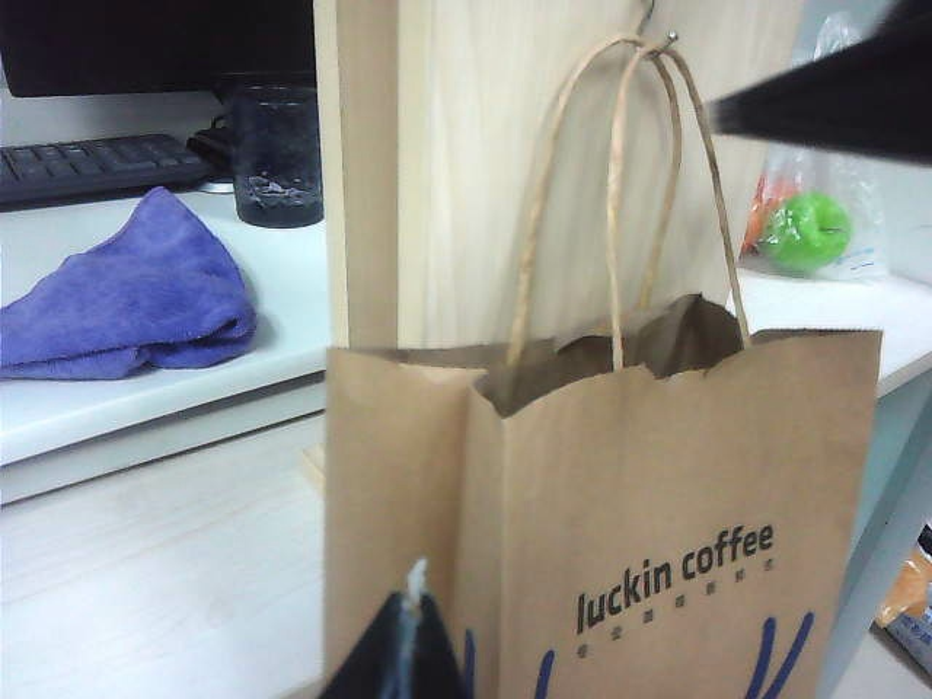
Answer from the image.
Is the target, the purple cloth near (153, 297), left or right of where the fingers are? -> Pretty sure it's left.
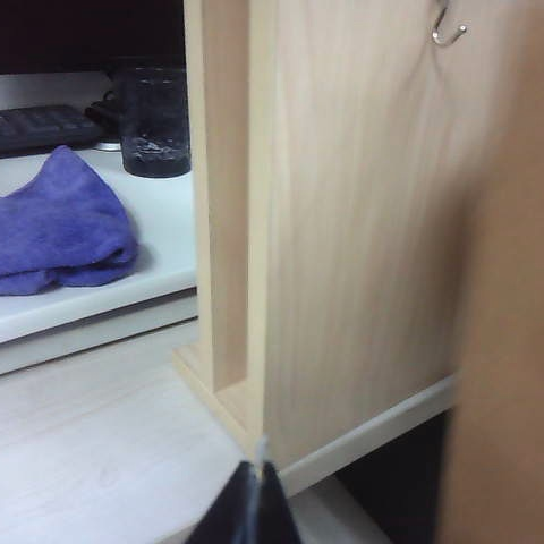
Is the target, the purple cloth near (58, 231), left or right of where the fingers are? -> Pretty sure it's left.
